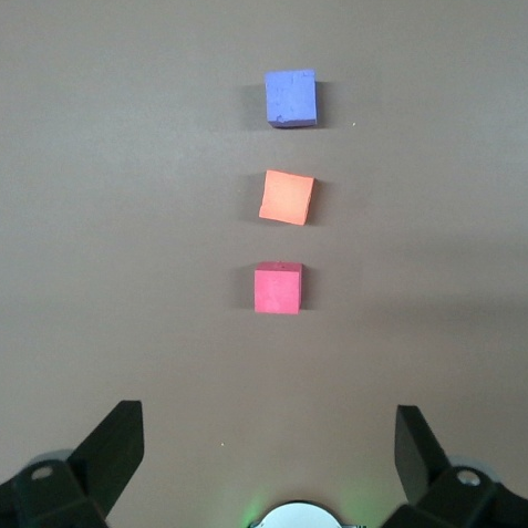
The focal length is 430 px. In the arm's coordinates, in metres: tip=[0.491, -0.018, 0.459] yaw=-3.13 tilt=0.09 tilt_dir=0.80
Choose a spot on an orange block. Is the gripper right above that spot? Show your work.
Orange block: at (287, 190)
Going straight down, the gripper lands at: (311, 260)
Gap right in the image ≈ -0.027 m
Gap up in the image ≈ 0.098 m
Image right, in the arm's axes = (cos(yaw), sin(yaw)) = (cos(-3.13), sin(-3.13)) = (-1.000, -0.012)
Image up, in the arm's axes = (-sin(yaw), cos(yaw)) = (0.012, -1.000)
Move = gap right × image right + gap up × image up = -0.027 × (-1.000, -0.012) + 0.098 × (0.012, -1.000) = (0.028, -0.098) m
Target = tip + move = (0.491, -0.018) + (0.028, -0.098) = (0.519, -0.116) m
Distance to move = √(0.028² + (-0.098)²) = 0.102 m
Lined up (within 0.02 m)? 0.102 ≥ 0.02, so no
